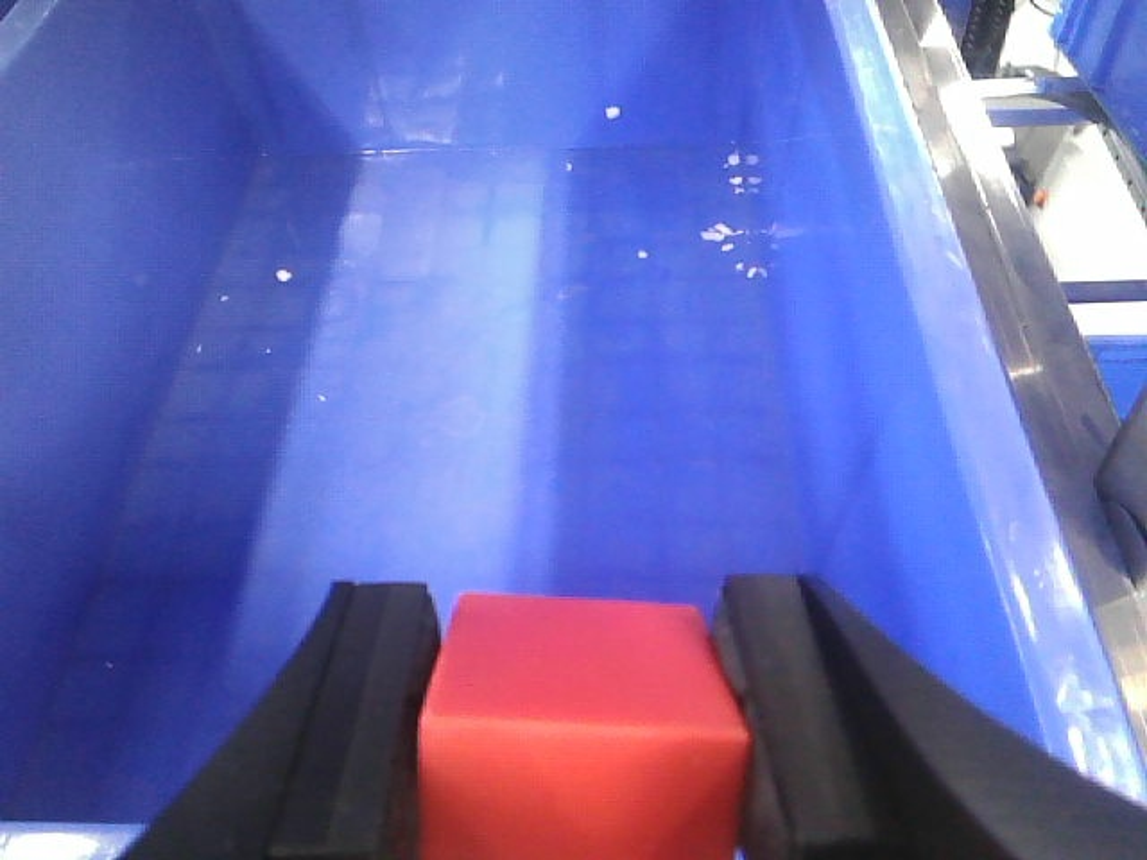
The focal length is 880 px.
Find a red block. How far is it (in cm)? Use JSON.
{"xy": [583, 730], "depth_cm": 8.8}
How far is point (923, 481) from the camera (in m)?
0.242
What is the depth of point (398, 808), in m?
0.080
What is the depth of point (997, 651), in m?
0.194
